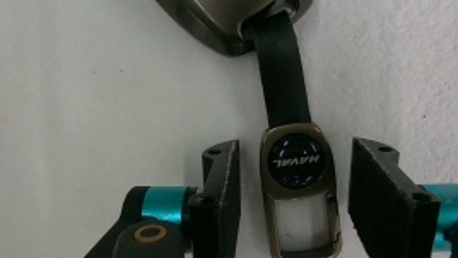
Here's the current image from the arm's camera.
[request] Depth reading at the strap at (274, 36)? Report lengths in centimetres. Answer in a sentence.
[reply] The photo places the strap at (274, 36) at a depth of 9.7 centimetres.
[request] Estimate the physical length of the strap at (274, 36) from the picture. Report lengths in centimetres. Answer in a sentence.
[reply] At its longest, the strap at (274, 36) measures roughly 2.8 centimetres.
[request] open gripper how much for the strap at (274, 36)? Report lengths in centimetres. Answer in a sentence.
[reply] Edge to edge, the strap at (274, 36) spans 1.1 centimetres.
